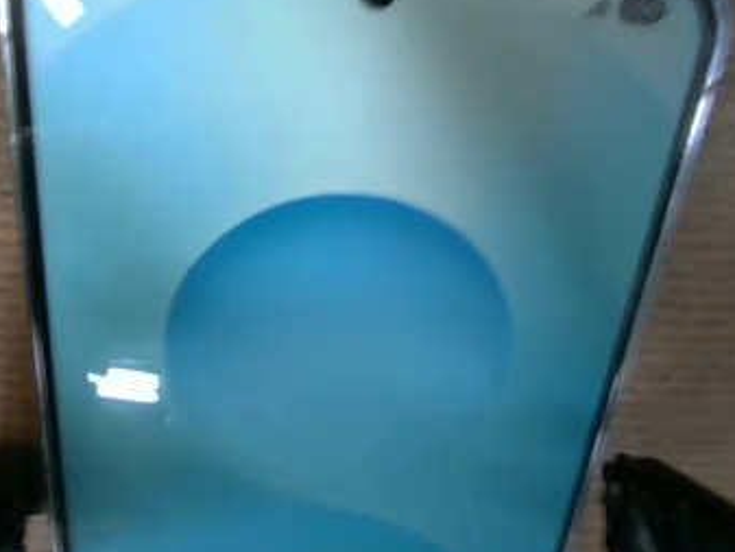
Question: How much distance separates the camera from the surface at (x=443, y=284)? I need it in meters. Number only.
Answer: 0.083

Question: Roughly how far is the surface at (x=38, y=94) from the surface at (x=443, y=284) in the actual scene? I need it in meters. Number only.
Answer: 0.049

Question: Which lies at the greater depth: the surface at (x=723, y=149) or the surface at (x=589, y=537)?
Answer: surface at (x=589, y=537)

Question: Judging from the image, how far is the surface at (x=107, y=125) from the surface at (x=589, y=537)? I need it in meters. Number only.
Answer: 0.097

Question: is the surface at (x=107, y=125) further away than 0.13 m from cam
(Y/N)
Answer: N

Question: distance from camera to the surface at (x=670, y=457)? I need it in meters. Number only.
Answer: 0.112

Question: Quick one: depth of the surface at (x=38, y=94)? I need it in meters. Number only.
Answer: 0.070

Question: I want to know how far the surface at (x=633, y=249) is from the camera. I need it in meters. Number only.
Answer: 0.085

